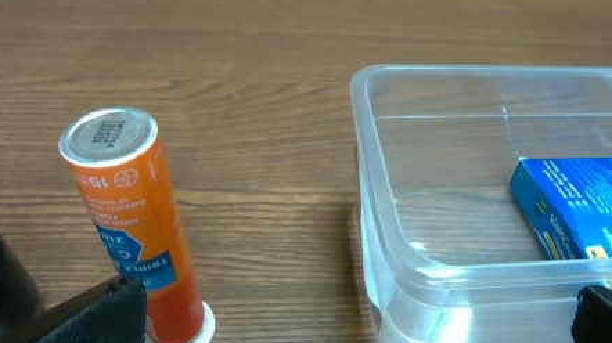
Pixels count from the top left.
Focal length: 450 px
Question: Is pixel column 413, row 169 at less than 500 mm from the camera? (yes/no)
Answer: yes

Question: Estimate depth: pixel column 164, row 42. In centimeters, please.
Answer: The depth is 43.2 cm.

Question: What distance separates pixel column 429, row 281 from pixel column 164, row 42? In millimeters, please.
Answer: 365 mm or so.

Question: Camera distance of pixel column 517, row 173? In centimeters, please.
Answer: The depth is 29.4 cm.

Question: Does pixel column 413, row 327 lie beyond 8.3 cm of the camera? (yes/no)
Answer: yes

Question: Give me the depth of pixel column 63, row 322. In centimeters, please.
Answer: Maybe 7.7 cm.

